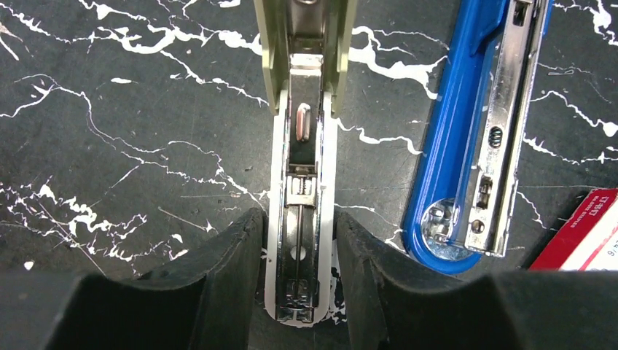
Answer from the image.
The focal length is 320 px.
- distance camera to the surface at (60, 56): 16.2 cm
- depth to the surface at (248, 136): 15.7 cm
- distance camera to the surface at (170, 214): 15.5 cm
